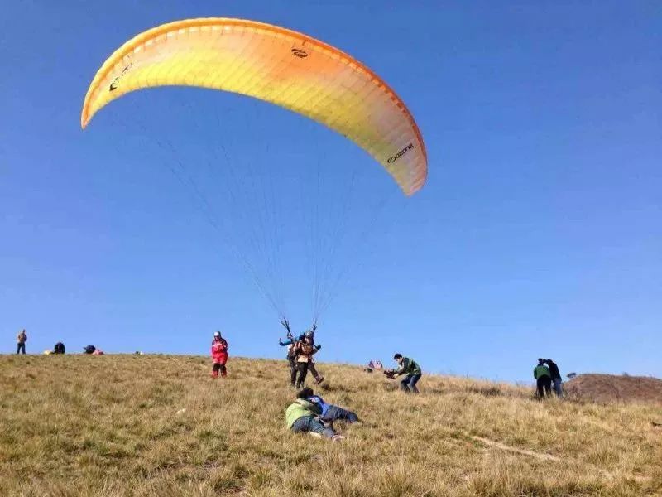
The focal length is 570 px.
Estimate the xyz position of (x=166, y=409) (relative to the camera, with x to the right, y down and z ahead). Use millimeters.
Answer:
(-3717, 3642, 12828)

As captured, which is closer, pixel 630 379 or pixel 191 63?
pixel 191 63

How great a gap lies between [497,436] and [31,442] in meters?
8.97

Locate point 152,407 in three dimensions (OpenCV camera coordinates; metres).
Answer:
(-4.21, 3.74, 13.38)

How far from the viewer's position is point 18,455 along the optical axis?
8.80 m

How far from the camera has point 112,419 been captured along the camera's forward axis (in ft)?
38.1

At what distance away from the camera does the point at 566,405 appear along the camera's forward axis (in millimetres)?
16312

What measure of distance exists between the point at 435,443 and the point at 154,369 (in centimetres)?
1521

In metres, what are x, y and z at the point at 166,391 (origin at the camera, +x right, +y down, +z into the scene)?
(-4.57, 3.97, 15.77)

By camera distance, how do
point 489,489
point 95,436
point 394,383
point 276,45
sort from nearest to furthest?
point 489,489, point 95,436, point 276,45, point 394,383

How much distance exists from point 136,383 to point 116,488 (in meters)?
10.6

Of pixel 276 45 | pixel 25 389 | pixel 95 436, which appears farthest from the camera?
pixel 25 389

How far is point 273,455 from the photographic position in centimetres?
936

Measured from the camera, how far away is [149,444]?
9.84 metres

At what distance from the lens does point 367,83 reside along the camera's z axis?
1398 cm

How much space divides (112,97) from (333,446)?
9251mm

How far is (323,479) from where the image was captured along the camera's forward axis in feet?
23.2

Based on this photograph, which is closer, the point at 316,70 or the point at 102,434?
the point at 102,434

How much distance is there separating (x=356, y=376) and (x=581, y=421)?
9846 millimetres

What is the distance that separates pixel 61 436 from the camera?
991 cm

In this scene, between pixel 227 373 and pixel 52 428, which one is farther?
pixel 227 373

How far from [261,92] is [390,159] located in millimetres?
4063

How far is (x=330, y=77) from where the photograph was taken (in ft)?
45.5
